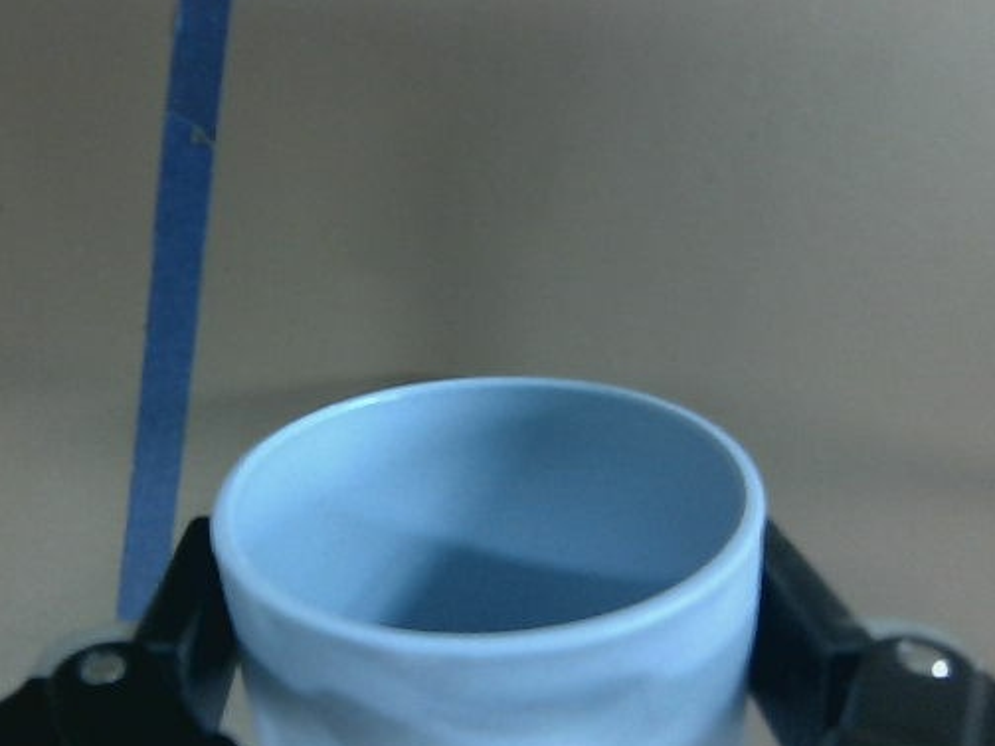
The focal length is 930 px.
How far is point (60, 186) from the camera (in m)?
0.179
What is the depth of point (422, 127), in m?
0.177
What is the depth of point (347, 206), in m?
0.181
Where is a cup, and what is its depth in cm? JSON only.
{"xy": [489, 578], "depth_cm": 16.8}
